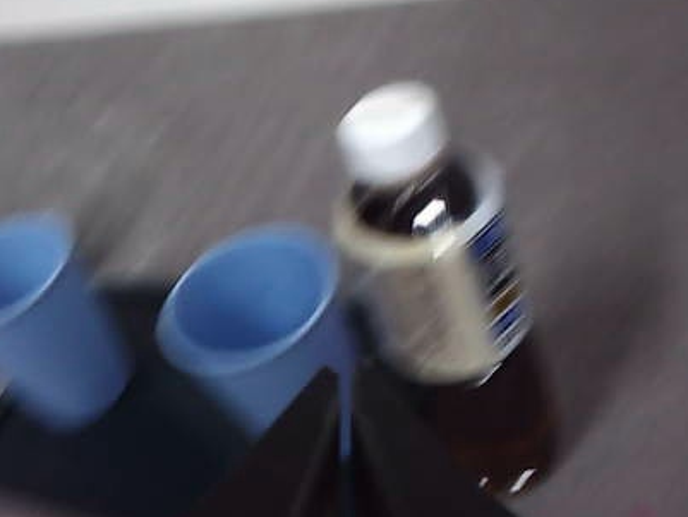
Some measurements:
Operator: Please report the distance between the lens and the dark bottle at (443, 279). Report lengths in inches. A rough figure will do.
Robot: Somewhere near 10 in.
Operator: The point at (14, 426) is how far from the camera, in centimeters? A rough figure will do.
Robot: Approximately 48 cm.
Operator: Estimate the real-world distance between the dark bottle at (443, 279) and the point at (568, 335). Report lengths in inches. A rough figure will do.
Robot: About 7 in, straight-line.
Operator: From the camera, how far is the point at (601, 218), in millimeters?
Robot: Looks like 477 mm.
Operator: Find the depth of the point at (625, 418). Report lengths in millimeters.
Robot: 385 mm or so.
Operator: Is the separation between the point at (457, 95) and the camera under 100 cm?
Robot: yep
